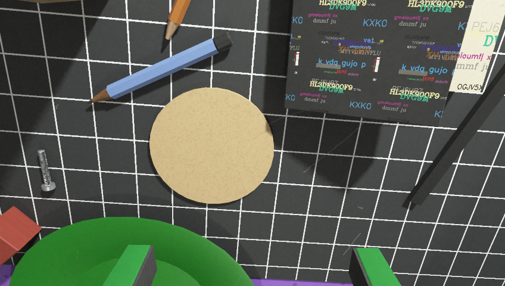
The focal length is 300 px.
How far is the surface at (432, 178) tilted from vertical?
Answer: 89 degrees
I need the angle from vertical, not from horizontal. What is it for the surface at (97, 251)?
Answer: 74 degrees
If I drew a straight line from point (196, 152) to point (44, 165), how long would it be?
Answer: 0.123 m
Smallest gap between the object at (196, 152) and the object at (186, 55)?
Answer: 0.016 m
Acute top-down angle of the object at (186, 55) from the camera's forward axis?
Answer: 70 degrees
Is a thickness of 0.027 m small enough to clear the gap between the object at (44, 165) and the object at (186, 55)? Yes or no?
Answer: yes
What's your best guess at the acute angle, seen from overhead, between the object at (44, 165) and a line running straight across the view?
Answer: 87 degrees
